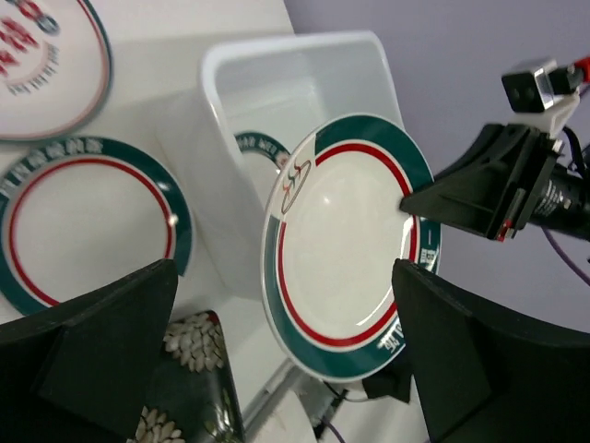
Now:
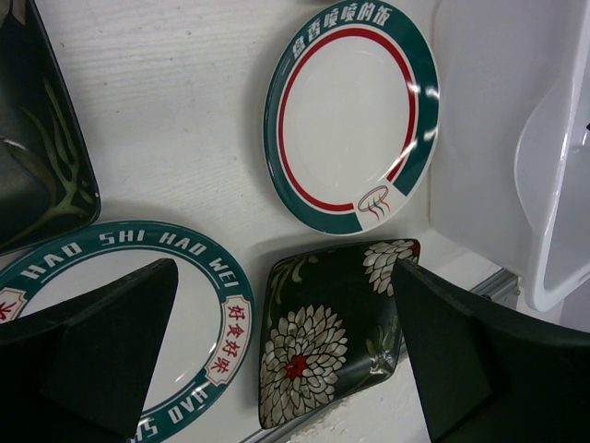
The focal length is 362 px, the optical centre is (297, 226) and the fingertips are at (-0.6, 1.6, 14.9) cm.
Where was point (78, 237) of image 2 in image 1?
out of view
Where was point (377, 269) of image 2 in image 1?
[185, 350]
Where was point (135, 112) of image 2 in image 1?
out of view
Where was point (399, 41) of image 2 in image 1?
[125, 159]
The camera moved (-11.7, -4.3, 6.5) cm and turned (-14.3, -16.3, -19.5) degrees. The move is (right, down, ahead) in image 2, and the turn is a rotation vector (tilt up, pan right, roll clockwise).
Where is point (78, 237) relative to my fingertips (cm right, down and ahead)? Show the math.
In image 1: out of view, so can't triangulate
Depth by eye ≈ 22.4 cm
Right of the camera = (x - centre x) · depth / focal length = (78 - 297) · 22.4 / 362 = -13.6 cm
Down from the camera = (y - centre y) · depth / focal length = (237 - 226) · 22.4 / 362 = 0.7 cm
From the fingertips = (right, down, depth) - fingertips = (-13.6, 0.7, 22.4) - (-0.6, 1.6, 14.9) = (-13.0, -0.9, 7.5) cm
Between the fingers? no
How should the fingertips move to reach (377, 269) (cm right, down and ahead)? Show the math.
In image 1: (185, 350)
Lens distortion: small
With the camera's turn undone = (185, 350) rotated by (14.3, 16.3, 19.5) degrees = (275, 229)
Parallax in x = 275 - 377 = -102 px
Pixels from centre = 275 - 297 = -22 px
Depth = (focal length · move right - pixels from centre · move ahead) / parallax = (362 · (-11.7) - (-22) · 6.5) / (-102) = (-4235.4 - (-143)) / (-102) = -4092.4 / (-102) = 40.1 cm
Right of the camera = (x - centre x) · depth / focal length = (377 - 297) · 40.1 / 362 = 8.9 cm
Down from the camera = (y - centre y) · depth / focal length = (269 - 226) · 40.1 / 362 = 4.8 cm
From the fingertips = (right, down, depth) - fingertips = (8.9, 4.8, 40.1) - (-0.6, 1.6, 14.9) = (9.5, 3.2, 25.2) cm
Between the fingers? no
